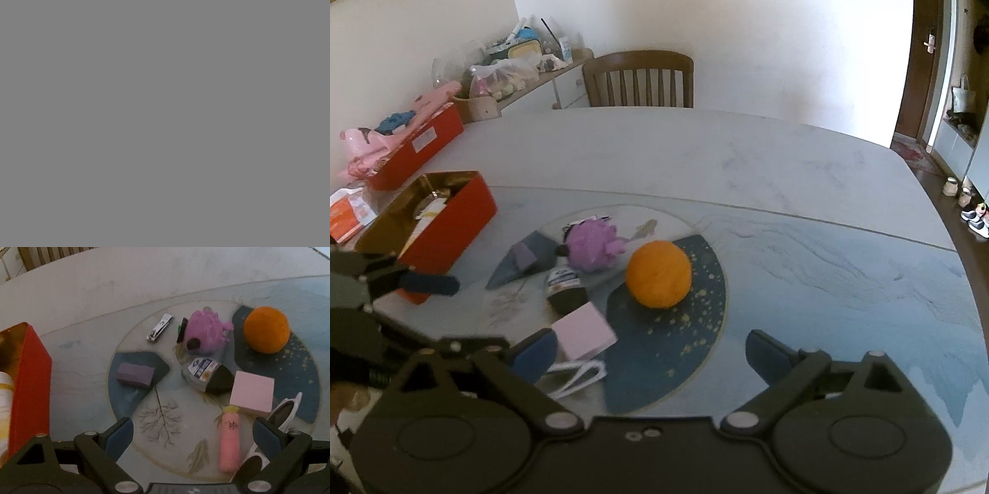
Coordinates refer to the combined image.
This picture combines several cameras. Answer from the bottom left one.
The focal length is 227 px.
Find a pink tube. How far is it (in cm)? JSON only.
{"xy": [229, 441], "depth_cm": 18.7}
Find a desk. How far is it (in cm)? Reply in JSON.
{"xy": [195, 265], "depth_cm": 39.8}
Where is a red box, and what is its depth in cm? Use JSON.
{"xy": [34, 376], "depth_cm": 19.6}
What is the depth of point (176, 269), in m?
0.390
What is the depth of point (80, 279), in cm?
38.3
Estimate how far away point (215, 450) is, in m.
0.192
